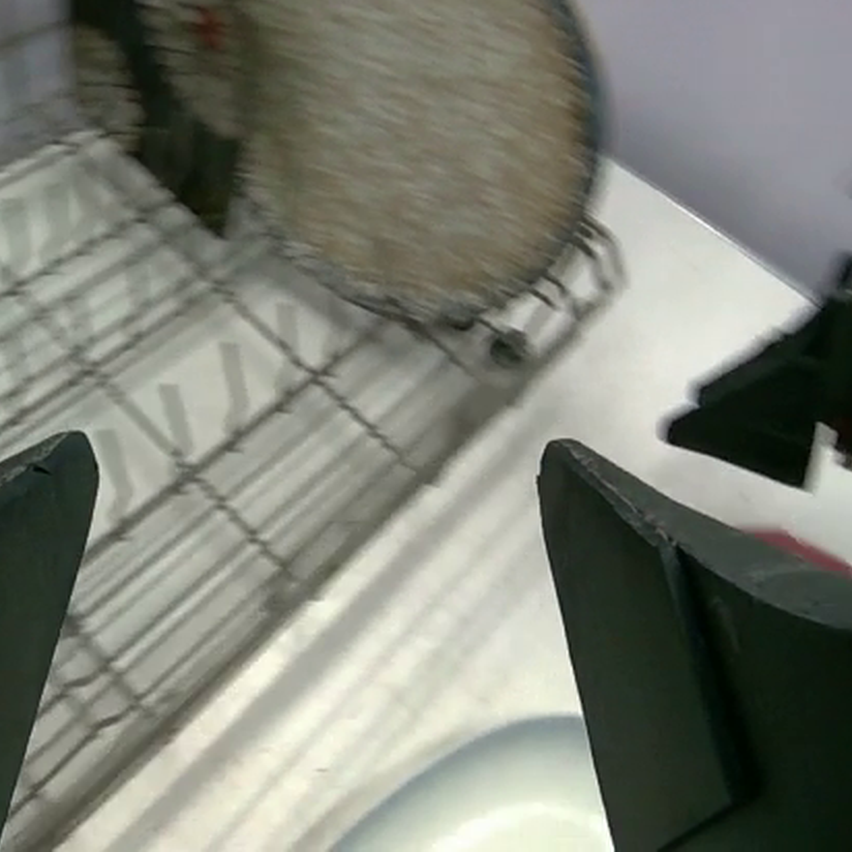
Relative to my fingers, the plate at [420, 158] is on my right.
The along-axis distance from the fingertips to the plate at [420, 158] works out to 34.3 centimeters.
